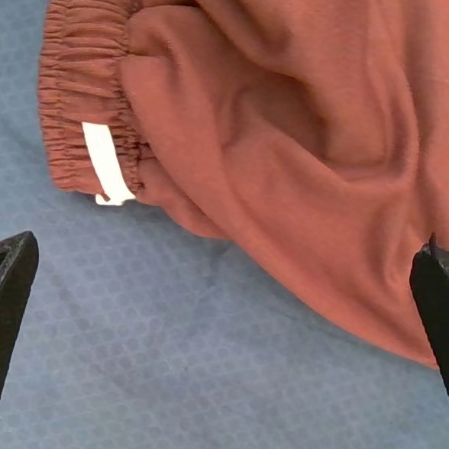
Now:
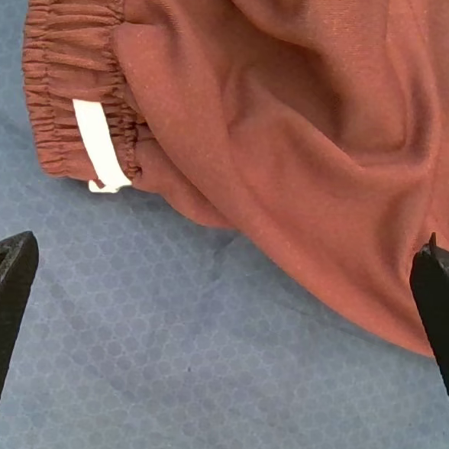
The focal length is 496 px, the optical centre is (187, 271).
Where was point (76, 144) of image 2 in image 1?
[85, 162]
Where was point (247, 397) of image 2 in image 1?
[239, 395]
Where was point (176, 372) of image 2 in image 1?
[174, 371]
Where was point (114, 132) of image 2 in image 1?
[120, 151]
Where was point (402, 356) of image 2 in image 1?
[384, 359]
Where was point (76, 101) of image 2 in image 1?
[85, 124]
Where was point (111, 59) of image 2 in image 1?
[117, 87]
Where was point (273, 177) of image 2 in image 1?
[264, 194]
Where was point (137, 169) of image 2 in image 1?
[140, 184]
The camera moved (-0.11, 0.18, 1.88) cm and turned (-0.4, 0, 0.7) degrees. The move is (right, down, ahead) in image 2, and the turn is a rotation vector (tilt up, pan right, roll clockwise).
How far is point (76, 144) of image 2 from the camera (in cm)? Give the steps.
Same point in image 1: (85, 162)
Lens distortion: small
Corrected for the turn = (85, 162) rotated by (0.4, 0, -0.7) degrees = (83, 160)
Shift in y = 160 - 144 = 16 px
Pixels from centre = 160 - 271 = -111 px
Depth = (focal length · move down - pixels from centre · move ahead) / shift = (496 · 0.18 - (-111) · 1.88) / 16 = (89.28 - (-208.68)) / 16 = 297.96 / 16 = 18.6 cm
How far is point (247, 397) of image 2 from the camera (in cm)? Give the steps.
Same point in image 1: (239, 395)
Lens distortion: small
Corrected for the turn = (239, 395) rotated by (0.4, 0, -0.7) degrees = (240, 391)
Shift in x = 240 - 247 = -7 px, too small to triangulate
Depth ≈ 23.5 cm
